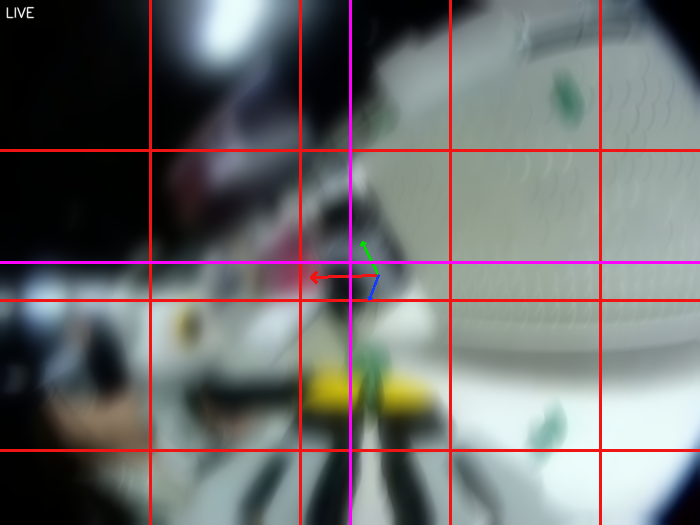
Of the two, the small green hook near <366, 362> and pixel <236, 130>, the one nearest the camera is the small green hook near <366, 362>.
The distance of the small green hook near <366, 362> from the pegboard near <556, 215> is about 25.1 centimeters.
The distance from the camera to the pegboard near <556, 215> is 18.7 centimeters.
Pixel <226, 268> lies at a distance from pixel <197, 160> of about 436.3 centimeters.
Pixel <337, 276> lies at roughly 268.0 centimeters from the camera.
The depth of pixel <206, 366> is 13.9 centimeters.
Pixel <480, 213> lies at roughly 26.3 centimeters from the camera.
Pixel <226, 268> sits 445.3 centimeters from the camera.
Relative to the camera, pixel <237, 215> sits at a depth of 64.2 centimeters.
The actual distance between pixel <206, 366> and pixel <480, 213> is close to 32.5 centimeters.
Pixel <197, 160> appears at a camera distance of 62.1 centimeters.
